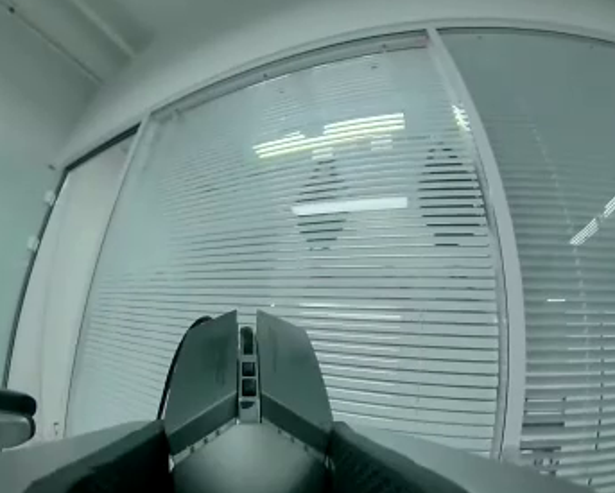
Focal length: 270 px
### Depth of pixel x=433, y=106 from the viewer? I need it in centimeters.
74.0 centimeters

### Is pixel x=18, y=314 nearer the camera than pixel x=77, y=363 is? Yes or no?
no

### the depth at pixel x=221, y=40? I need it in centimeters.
130.1 centimeters

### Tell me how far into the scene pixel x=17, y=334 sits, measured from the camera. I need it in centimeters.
109.9 centimeters

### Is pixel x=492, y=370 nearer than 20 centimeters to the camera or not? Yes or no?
no

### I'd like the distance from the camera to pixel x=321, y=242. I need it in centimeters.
66.8 centimeters

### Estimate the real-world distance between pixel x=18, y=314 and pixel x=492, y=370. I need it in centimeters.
240.7 centimeters

